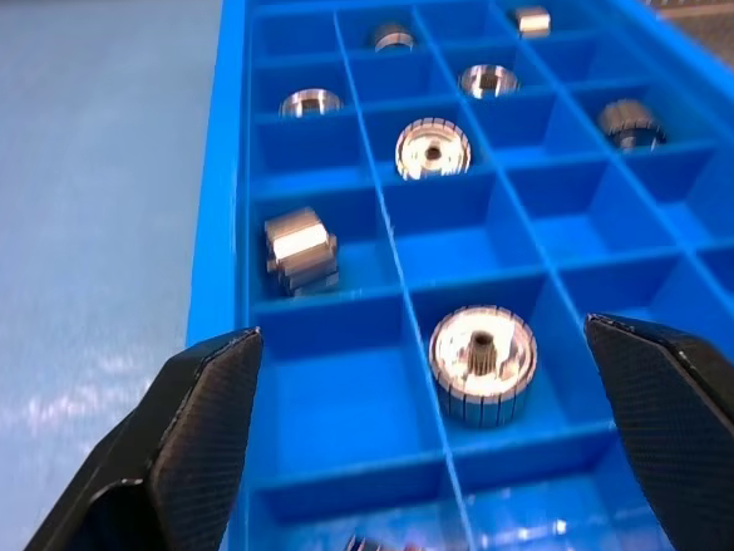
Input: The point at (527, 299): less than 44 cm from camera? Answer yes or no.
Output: yes
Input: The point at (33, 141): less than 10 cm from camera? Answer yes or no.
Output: no
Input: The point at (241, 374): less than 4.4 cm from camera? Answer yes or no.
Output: no
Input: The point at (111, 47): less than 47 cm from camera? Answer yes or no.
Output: yes
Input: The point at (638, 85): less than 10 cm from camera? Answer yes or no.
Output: no
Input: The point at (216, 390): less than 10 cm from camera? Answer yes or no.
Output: yes
